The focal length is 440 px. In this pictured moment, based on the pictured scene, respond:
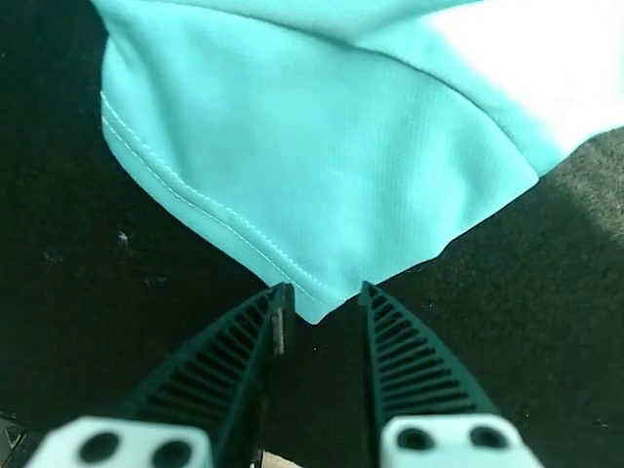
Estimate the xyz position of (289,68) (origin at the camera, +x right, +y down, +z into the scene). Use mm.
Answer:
(-10, -49, 131)

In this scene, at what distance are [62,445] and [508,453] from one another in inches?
2.85

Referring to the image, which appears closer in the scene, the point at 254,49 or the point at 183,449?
the point at 183,449

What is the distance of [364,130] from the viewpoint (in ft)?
0.467

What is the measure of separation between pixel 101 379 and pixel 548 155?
0.700 ft

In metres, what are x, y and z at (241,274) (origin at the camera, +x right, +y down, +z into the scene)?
(-0.033, 0.016, 0.176)

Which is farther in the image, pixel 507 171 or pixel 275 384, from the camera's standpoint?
pixel 275 384

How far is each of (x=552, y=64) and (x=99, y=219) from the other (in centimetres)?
16.2

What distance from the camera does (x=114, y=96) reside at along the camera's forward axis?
0.468ft

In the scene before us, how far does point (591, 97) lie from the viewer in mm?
137

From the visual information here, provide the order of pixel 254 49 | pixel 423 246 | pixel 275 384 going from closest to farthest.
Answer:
pixel 254 49, pixel 423 246, pixel 275 384

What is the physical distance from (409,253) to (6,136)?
0.147 metres

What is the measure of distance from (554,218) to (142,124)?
0.484ft

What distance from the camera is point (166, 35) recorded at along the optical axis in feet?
0.427

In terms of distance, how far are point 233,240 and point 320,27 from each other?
8.2 cm

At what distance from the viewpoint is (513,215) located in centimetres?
16.0

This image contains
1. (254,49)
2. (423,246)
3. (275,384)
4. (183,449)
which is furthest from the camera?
(275,384)

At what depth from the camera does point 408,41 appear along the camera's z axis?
5.08 inches

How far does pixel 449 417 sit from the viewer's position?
0.079 m

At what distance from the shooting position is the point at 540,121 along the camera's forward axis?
5.52 inches

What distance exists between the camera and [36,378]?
21.1 centimetres

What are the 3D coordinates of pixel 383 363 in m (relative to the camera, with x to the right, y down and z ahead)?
(0.013, 0.028, 0.097)
